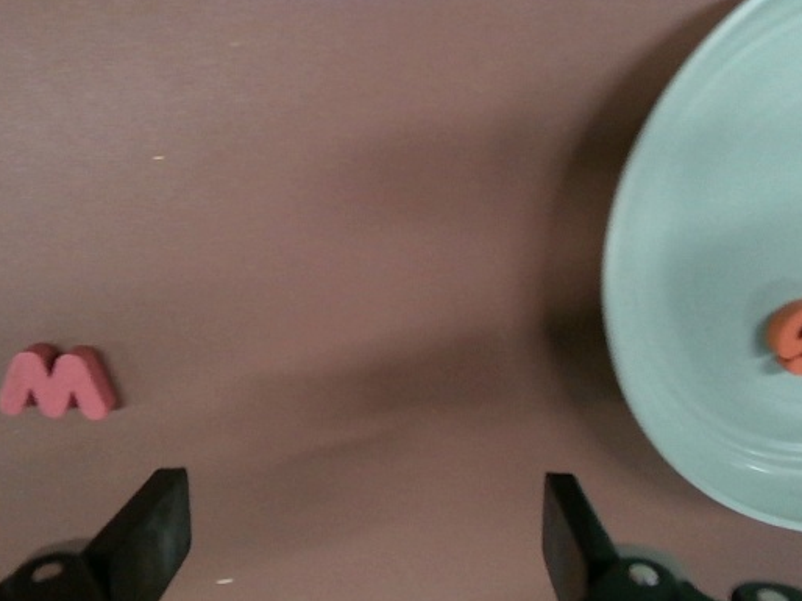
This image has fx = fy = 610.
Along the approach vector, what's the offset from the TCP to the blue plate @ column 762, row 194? About 4.6 cm, forward only.
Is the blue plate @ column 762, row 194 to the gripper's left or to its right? The blue plate @ column 762, row 194? right.
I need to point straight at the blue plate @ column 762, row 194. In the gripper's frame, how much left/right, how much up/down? It's 12.9 cm to the right and 7.9 cm up in the gripper's frame.
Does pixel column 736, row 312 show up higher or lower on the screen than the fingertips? Pixel column 736, row 312 is higher in the image.
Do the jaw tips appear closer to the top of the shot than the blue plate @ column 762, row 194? No.
